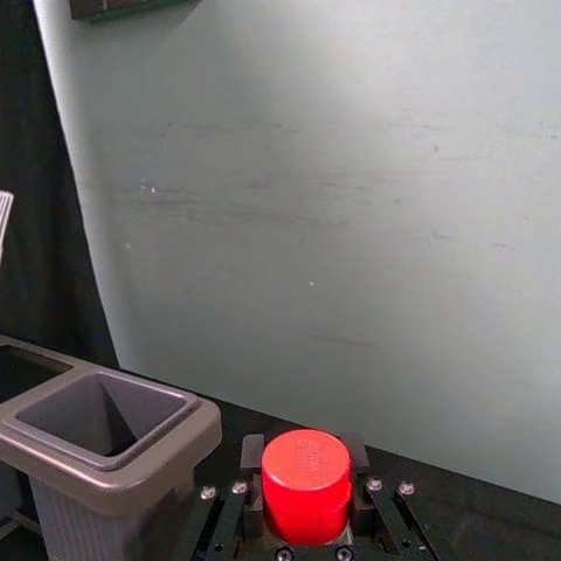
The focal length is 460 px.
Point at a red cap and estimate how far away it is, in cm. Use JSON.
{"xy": [306, 464], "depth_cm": 13.4}
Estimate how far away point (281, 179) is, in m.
0.710
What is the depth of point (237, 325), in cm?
83.9
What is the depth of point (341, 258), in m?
0.699
